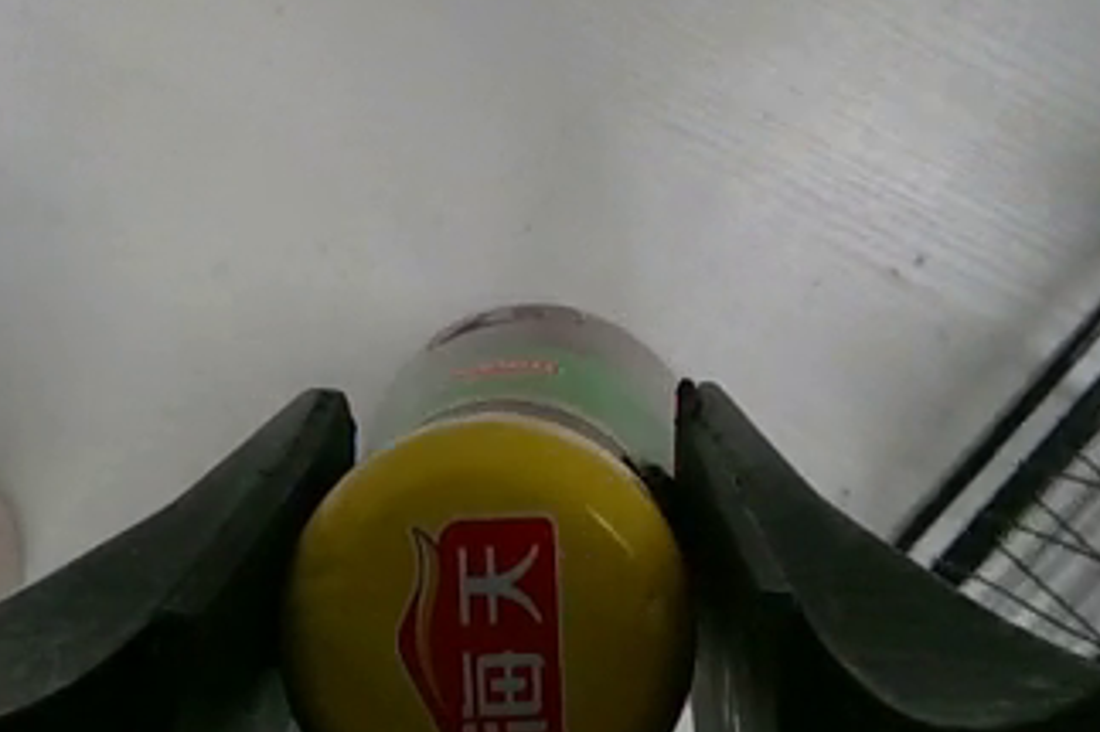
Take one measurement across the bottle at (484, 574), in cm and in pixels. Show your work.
Physical span ≈ 3.1 cm
Opposite edges: (292, 586), (679, 562)
Span in the image = √((679 - 292)² + (586 - 562)²) = 388 px
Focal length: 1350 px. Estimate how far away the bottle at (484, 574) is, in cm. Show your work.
Depth = focal length · physical span / span in the image = 1350 · 3.1 / 388 = 10.8 cm
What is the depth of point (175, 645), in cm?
8.0
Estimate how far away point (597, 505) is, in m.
0.108
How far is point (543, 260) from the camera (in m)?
0.323
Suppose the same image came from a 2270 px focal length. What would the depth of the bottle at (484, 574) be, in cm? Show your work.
Depth = focal length · physical span / span in the image = 2270 · 3.1 / 388 = 18.1 cm
